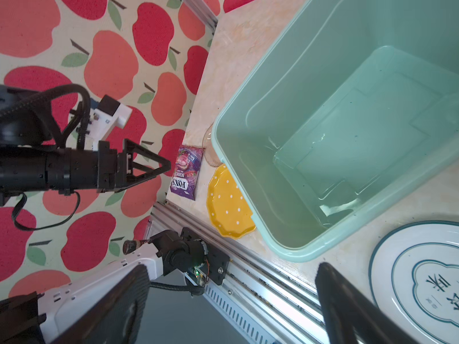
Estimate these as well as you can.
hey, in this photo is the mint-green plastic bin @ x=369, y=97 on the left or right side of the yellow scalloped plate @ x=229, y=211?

Right.

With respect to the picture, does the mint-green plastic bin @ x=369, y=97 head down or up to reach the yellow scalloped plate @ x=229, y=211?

Down.

